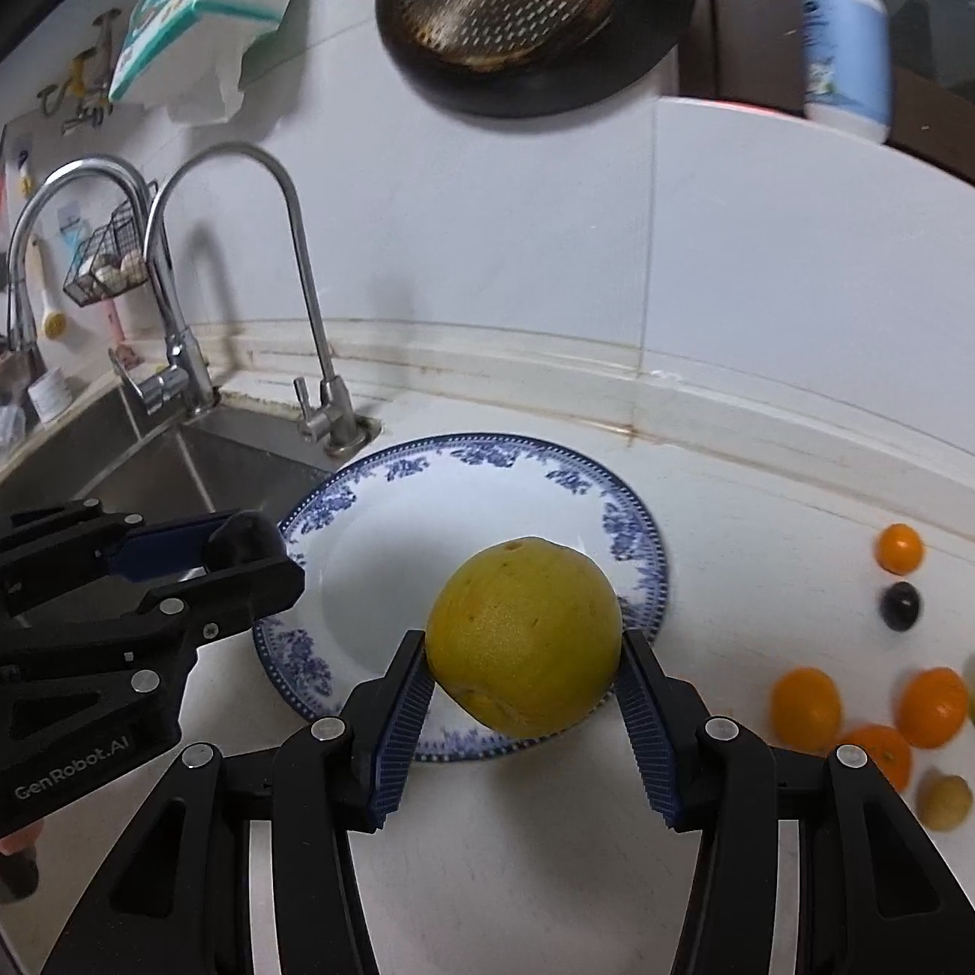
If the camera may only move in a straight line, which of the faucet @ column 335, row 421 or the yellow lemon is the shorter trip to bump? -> the yellow lemon
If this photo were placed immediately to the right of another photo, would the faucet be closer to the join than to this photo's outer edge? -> yes
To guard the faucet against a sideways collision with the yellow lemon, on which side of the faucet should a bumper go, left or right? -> right
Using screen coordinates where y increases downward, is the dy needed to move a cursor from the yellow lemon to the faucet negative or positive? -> negative
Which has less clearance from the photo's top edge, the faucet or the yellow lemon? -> the faucet
